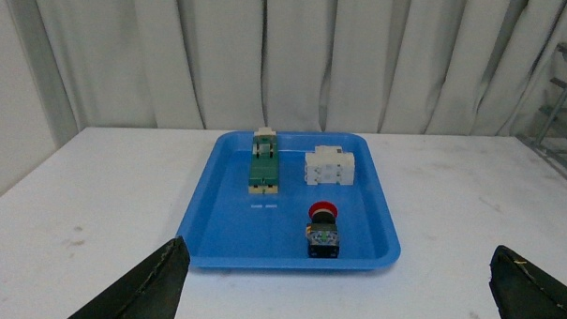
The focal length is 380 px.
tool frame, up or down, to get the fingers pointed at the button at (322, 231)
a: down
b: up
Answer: a
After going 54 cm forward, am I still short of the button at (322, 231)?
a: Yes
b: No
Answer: b
